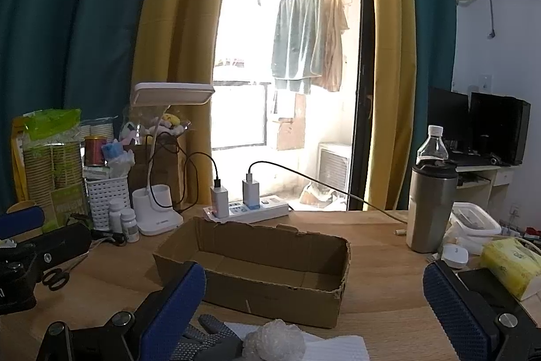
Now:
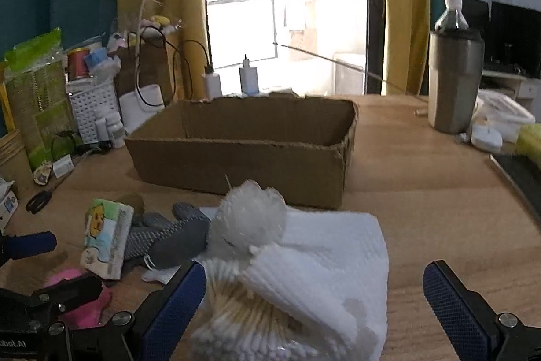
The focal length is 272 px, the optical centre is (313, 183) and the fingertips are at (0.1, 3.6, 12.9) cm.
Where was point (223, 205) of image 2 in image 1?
[260, 336]
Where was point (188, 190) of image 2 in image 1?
[208, 303]
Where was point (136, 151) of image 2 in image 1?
[162, 266]
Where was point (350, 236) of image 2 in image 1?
[344, 353]
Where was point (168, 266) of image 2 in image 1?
out of view
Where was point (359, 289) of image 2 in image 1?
out of view
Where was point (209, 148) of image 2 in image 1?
[234, 281]
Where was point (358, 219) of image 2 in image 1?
[349, 341]
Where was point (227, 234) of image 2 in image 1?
[264, 356]
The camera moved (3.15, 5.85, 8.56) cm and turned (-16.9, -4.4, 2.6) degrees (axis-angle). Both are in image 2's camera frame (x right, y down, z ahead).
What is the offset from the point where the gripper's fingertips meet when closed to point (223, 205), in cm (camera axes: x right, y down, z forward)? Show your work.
In image 1: (260, 336)
Lens distortion: too large to triangulate
Depth ≈ 17.1 cm
Right of the camera ≈ -5.9 cm
Down from the camera ≈ 1.4 cm
From the fingertips = (right, down, depth) - fingertips = (-5.9, 1.4, 17.1) - (0.1, 3.6, 12.9) = (-6.0, -2.2, 4.2) cm
Between the fingers? no
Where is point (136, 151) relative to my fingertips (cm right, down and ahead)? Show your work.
In image 1: (162, 266)
Lens distortion: too large to triangulate
Depth ≈ 26.3 cm
Right of the camera ≈ -20.3 cm
Down from the camera ≈ -3.7 cm
From the fingertips = (right, down, depth) - fingertips = (-20.3, -3.7, 26.3) - (0.1, 3.6, 12.9) = (-20.4, -7.3, 13.4) cm
Between the fingers? no
